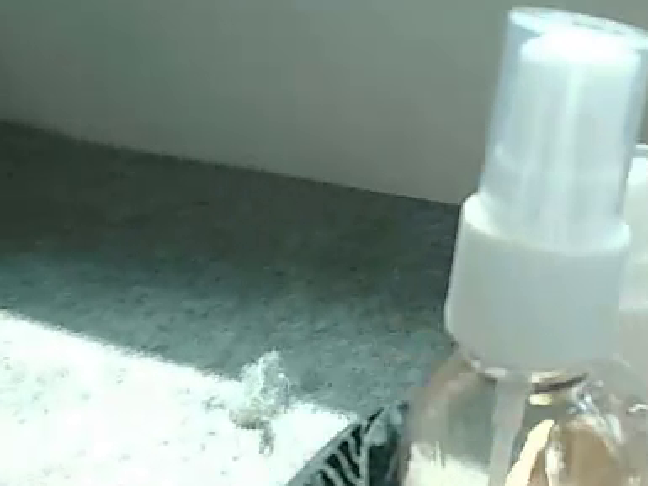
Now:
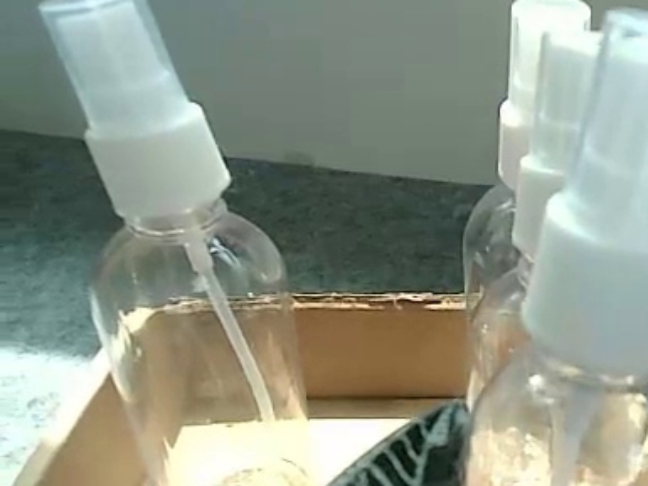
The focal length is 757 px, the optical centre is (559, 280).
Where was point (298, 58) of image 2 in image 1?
[646, 125]
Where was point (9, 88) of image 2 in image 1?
[370, 153]
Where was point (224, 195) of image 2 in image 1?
hidden
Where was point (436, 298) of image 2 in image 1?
out of view
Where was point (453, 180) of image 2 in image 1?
out of view
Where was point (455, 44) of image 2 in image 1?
out of view
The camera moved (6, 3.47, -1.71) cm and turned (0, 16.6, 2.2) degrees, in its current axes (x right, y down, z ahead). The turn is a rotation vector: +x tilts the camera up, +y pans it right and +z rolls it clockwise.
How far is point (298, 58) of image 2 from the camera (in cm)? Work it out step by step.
Same point in image 1: (646, 125)
Lens distortion: small
Corrected for the turn = (646, 125) rotated by (0, -16.6, -2.2) degrees = (419, 124)
Shift in x = 419 - 298 = 121 px
Pixels from centre = 419 - 559 = -140 px
Depth = (focal length · move right - pixels from centre · move ahead) / shift = (757 · 6 - (-140) · (-1.71)) / 121 = (4542 - 239.4) / 121 = 4302.6 / 121 = 35.6 cm
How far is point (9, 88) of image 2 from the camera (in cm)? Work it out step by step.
Same point in image 1: (370, 153)
Lens distortion: small
Corrected for the turn = (370, 153) rotated by (0, -16.6, -2.2) degrees = (105, 150)
Shift in x = 105 - 9 = 96 px
Pixels from centre = 105 - 559 = -454 px
Depth = (focal length · move right - pixels from centre · move ahead) / shift = (757 · 6 - (-454) · (-1.71)) / 96 = (4542 - 776.34) / 96 = 3765.66 / 96 = 39.2 cm
